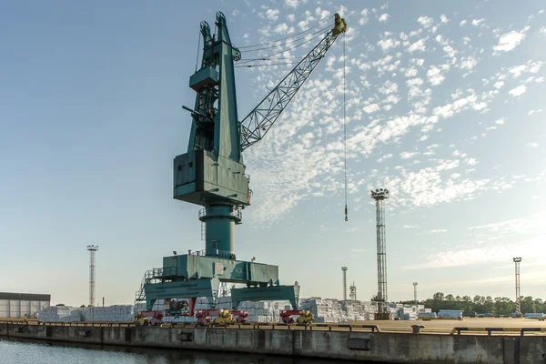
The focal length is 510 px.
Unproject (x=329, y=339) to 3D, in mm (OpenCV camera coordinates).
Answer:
(3606, 10010, 32062)

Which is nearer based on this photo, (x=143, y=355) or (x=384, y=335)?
(x=384, y=335)

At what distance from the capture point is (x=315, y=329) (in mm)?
34844

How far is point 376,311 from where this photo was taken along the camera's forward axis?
252 ft

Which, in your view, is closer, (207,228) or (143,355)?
(143,355)

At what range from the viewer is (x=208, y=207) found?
46531 millimetres

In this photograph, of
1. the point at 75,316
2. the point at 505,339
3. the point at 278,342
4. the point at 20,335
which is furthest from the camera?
the point at 75,316

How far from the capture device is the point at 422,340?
2802 cm

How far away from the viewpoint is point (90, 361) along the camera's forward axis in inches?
1378

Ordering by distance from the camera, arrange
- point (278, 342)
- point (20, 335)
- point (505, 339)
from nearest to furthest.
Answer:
point (505, 339) → point (278, 342) → point (20, 335)

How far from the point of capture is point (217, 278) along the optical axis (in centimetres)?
4156

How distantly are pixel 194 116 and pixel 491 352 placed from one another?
32.4m

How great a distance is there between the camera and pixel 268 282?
46781 mm

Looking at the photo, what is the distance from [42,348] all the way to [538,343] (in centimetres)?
3999

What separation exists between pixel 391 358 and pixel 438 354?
285 centimetres

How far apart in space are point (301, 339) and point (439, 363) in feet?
31.4

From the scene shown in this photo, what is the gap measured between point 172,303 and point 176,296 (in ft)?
12.4

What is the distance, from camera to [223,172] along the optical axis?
45719 millimetres

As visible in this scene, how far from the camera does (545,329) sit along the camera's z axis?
27.7m

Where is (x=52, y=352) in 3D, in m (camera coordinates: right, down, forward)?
(-18.29, 14.14, 41.91)

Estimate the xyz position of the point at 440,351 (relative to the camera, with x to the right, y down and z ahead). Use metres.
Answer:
(9.08, 9.18, 27.34)

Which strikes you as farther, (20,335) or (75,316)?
(75,316)

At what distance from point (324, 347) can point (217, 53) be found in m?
30.3
